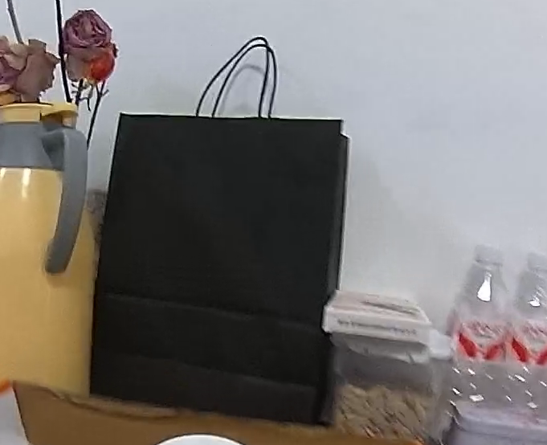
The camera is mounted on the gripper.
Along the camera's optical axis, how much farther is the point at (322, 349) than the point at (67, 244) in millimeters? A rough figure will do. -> 85 millimeters farther.
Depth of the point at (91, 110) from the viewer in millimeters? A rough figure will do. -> Depth: 752 millimeters.
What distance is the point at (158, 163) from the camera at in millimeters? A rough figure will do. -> The point at (158, 163) sits about 631 millimeters away.
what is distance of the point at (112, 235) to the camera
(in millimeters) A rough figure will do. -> Roughly 634 millimeters from the viewpoint.
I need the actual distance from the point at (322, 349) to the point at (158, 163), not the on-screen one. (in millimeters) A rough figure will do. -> My estimate is 260 millimeters.
